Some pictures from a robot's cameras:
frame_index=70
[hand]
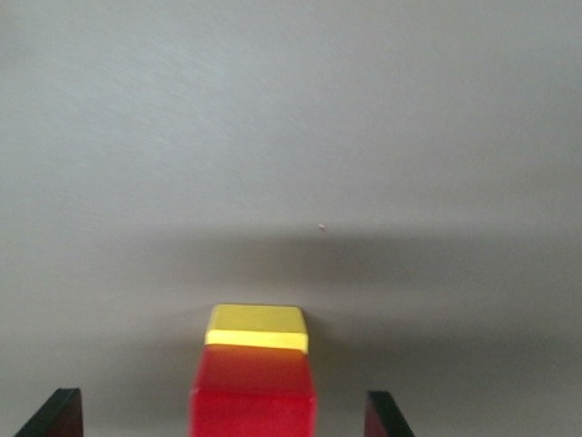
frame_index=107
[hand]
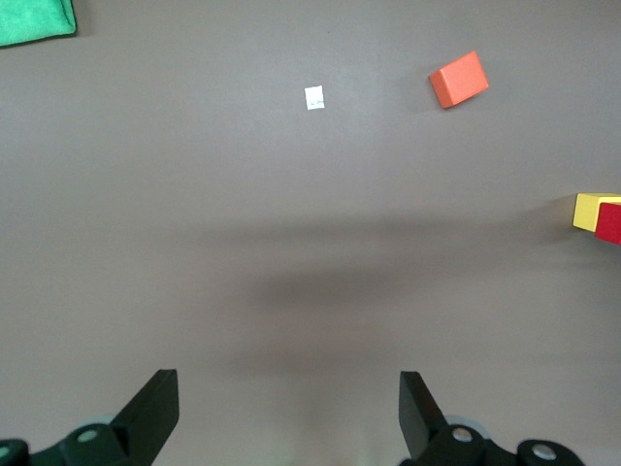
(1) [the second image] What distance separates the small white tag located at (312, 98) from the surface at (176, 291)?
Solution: 36.3 cm
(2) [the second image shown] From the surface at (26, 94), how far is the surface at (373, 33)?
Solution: 49.8 cm
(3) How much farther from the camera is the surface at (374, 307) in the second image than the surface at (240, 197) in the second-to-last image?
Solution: 32.4 cm
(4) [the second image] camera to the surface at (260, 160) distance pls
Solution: 54.9 cm
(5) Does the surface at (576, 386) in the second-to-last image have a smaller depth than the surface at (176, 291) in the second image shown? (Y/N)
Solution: Y
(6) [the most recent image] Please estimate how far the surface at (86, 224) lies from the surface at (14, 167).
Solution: 13.0 cm
